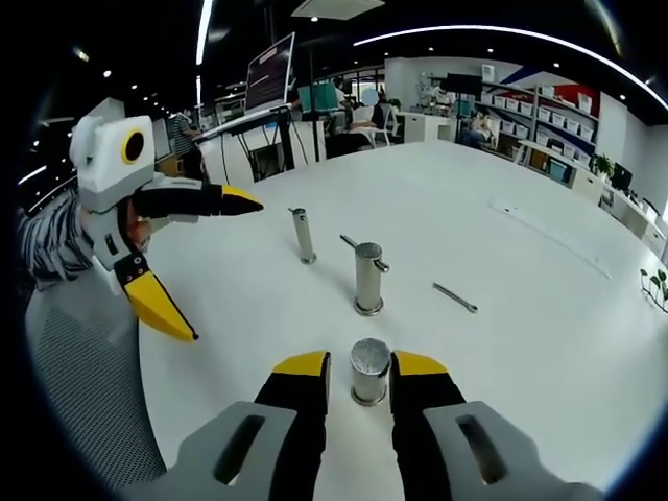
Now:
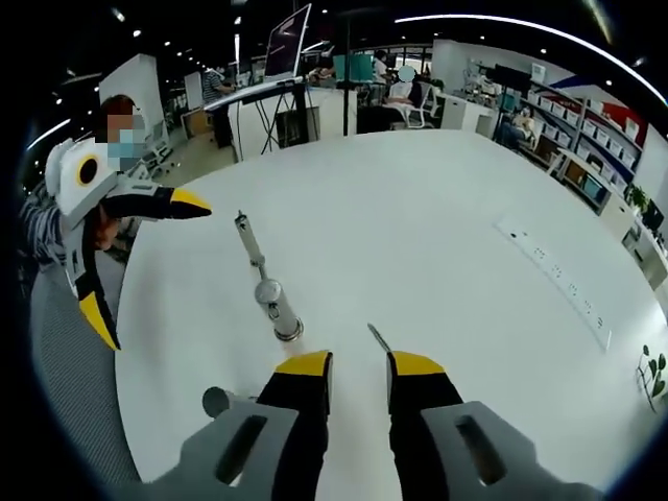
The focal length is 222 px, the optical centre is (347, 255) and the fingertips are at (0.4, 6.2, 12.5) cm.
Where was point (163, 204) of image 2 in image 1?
[212, 197]
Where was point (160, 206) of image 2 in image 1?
[208, 200]
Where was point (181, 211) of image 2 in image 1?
[230, 206]
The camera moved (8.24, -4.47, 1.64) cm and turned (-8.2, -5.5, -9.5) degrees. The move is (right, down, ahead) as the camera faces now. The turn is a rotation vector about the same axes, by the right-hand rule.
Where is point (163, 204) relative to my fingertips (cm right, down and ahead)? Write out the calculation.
Same point in image 1: (212, 197)
Lens distortion: too large to triangulate
Depth ≈ 15.5 cm
Right of the camera ≈ -17.9 cm
Down from the camera ≈ -5.0 cm
Offset = (right, down, depth) − fingertips = (-17.9, -5.0, 15.5) − (0.4, 6.2, 12.5) = (-18.3, -11.2, 3.0) cm
Would the fingertips close on that exact spot? no
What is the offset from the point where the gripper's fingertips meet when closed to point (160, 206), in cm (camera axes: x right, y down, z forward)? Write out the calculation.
Same point in image 1: (208, 200)
Lens distortion: too large to triangulate
Depth ≈ 15.4 cm
Right of the camera ≈ -18.3 cm
Down from the camera ≈ -4.8 cm
Offset = (right, down, depth) − fingertips = (-18.3, -4.8, 15.4) − (0.4, 6.2, 12.5) = (-18.7, -11.0, 2.9) cm
Would the fingertips close on that exact spot? no
